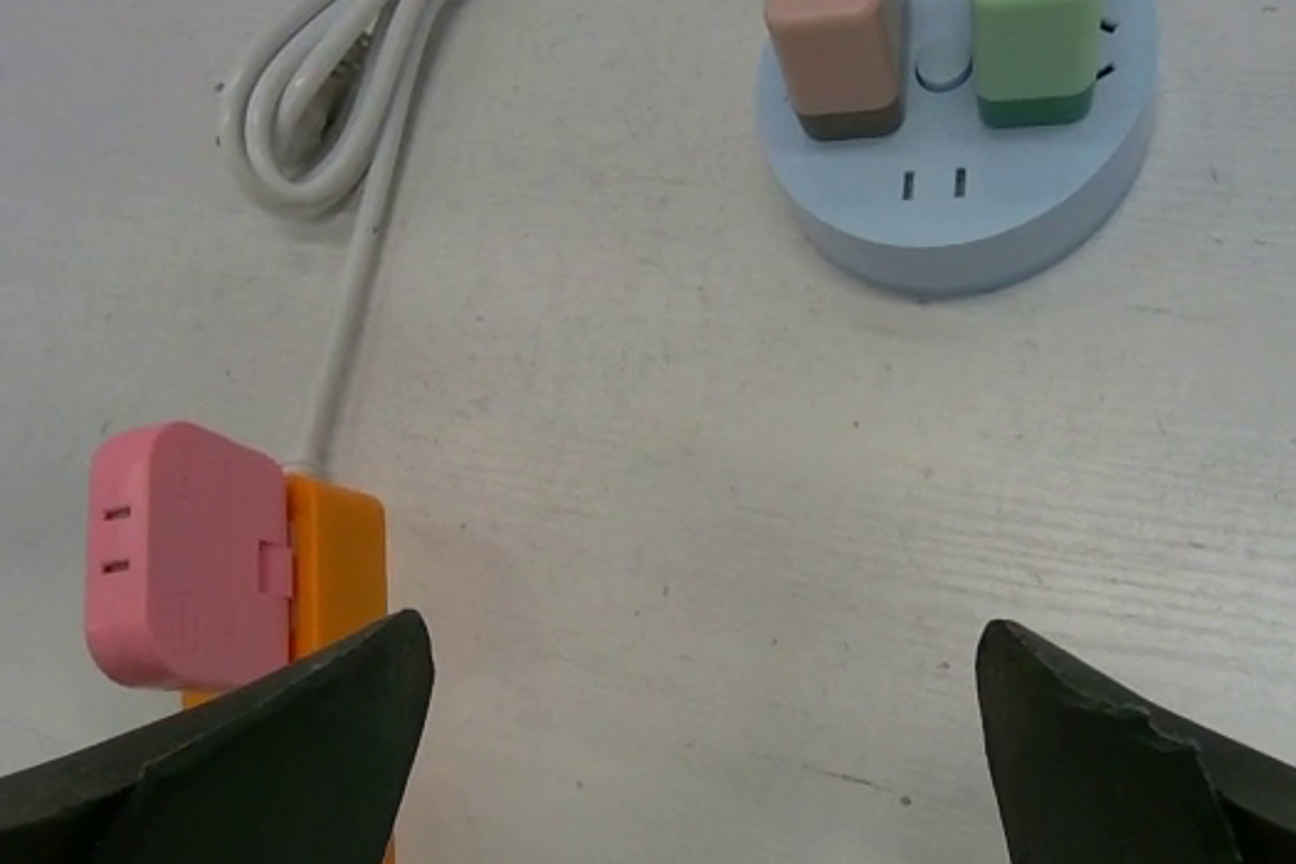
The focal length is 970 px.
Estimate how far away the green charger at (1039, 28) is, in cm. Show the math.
Physical size ≈ 2.6 cm
Endpoints: (973, 28), (1099, 28)
Size in the image = 1099 - 973 = 126 px
Distance from the camera = focal length × physical size / size in the image = 970 × 2.6 / 126 = 20.0 cm
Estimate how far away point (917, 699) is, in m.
0.244
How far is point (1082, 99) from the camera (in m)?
0.220
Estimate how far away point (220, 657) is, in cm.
23.7
